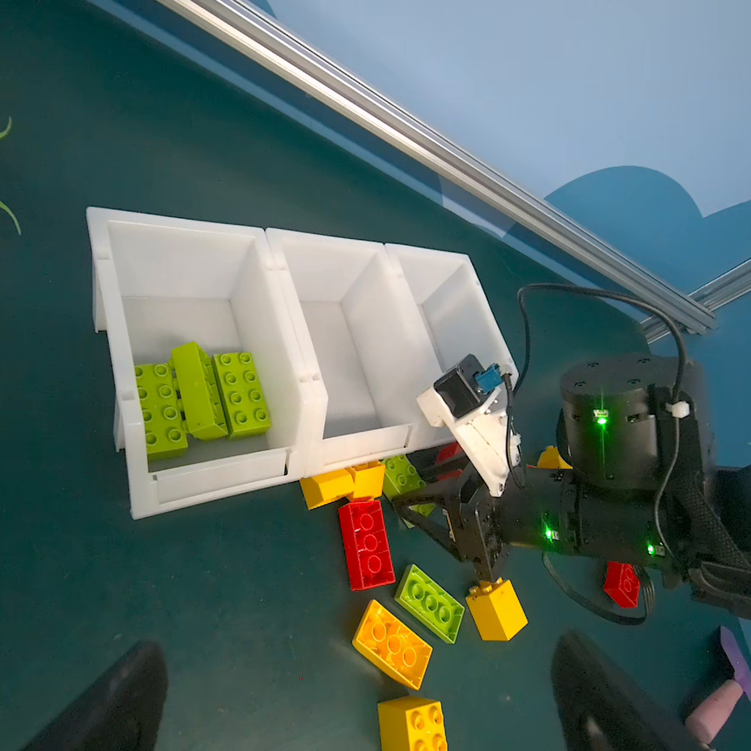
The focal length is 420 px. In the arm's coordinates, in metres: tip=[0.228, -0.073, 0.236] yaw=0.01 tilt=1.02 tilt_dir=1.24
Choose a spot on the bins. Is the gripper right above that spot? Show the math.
Bins: pixel (217, 480)
Where the gripper would land: (178, 647)
Error right in the image ≈ 0.003 m
Error up in the image ≈ 0.092 m
Image right, in the arm's axes = (cos(yaw), sin(yaw)) = (cos(0.01), sin(0.01)) = (1.000, 0.010)
Image up, in the arm's axes = (-sin(yaw), cos(yaw)) = (-0.010, 1.000)
Move = error right × image right + error up × image up = 0.003 × (1.000, 0.010) + 0.092 × (-0.010, 1.000) = (0.002, 0.092) m
New position = tip + move = (0.228, -0.073) + (0.002, 0.092) = (0.230, 0.019) m
Distance to move = √(0.002² + 0.092²) = 0.092 m
Lined up (within 0.02 m)? 0.092 ≥ 0.02, so no
